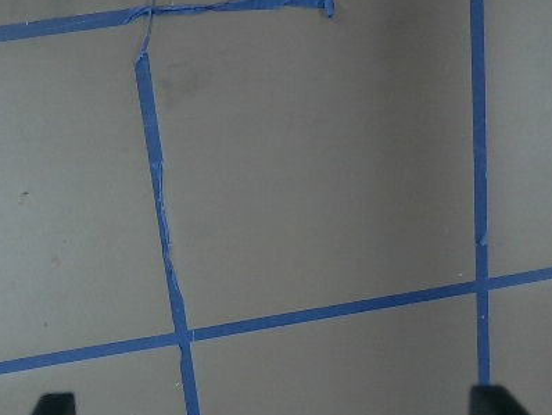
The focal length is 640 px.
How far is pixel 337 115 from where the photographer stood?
1.520 ft

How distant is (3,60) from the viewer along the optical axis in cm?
40.9

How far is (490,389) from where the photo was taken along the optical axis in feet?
0.488

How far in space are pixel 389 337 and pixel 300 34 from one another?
0.251m

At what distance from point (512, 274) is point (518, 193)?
0.067m

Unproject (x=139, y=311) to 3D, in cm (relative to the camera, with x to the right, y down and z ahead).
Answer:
(-10.3, 7.8, 48.3)

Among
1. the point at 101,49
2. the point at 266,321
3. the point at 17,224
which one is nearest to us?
the point at 101,49

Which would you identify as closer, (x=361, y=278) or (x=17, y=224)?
(x=17, y=224)

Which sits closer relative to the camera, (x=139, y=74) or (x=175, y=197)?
(x=139, y=74)

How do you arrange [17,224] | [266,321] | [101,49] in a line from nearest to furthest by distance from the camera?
[101,49] → [17,224] → [266,321]

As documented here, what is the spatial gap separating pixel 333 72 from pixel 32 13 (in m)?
0.209

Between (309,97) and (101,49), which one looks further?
(309,97)

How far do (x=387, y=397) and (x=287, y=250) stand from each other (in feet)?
0.521

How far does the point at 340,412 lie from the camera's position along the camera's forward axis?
0.543m

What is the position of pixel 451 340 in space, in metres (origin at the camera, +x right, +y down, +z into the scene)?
(0.141, 0.107, 0.540)

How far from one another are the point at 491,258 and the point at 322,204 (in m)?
0.146

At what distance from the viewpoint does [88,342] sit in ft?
1.585

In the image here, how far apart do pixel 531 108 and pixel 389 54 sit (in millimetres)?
120

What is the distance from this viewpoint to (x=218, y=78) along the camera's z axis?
0.439 metres

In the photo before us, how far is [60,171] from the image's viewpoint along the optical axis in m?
0.439

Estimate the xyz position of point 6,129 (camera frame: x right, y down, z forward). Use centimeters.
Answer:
(-18.4, -5.3, 42.3)

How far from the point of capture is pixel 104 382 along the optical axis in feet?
1.626

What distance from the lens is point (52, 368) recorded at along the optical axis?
1.589 feet
